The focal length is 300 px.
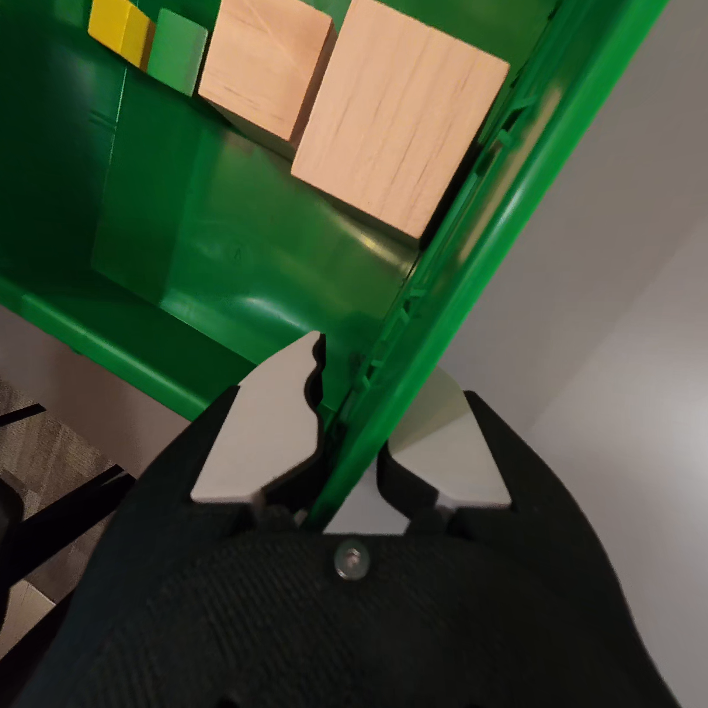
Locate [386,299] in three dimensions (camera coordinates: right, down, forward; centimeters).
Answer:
(1.7, -2.9, 15.6)

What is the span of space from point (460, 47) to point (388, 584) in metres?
0.134

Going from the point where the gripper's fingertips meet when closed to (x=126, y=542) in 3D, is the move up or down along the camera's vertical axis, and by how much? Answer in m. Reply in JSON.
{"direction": "down", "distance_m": 0.042}

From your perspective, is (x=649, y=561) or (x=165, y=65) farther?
(x=649, y=561)

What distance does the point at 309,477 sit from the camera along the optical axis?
72 mm

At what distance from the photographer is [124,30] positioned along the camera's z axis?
0.128 m

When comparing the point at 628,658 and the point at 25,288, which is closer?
the point at 628,658

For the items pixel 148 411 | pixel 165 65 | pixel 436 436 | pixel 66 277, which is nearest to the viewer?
pixel 436 436

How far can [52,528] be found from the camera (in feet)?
1.117

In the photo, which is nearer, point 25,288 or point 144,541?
point 144,541

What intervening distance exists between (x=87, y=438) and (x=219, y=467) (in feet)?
0.833

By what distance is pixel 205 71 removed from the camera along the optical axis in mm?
109

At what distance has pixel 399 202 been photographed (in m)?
0.099

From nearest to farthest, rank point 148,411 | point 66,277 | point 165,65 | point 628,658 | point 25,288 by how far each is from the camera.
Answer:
point 628,658 → point 165,65 → point 25,288 → point 66,277 → point 148,411

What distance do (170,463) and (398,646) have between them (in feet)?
0.195

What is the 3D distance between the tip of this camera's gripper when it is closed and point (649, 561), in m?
0.198

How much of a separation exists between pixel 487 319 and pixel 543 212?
0.052m

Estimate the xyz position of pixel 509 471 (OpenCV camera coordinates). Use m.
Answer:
(0.037, 0.028, 0.070)

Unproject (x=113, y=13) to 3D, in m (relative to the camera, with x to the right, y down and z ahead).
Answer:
(-0.103, -0.146, 0.127)

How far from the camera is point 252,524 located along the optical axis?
6.5 centimetres

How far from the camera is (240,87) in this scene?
0.357ft

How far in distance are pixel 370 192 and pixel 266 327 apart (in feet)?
0.333

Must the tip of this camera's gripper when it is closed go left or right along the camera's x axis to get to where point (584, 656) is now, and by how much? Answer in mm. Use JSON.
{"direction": "right", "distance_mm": 32}

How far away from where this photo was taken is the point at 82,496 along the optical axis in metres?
0.392

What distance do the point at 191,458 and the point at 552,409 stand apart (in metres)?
0.163

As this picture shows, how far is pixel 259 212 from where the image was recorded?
6.30 inches

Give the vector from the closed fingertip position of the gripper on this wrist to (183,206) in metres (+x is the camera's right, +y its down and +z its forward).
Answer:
(-0.096, -0.076, 0.022)
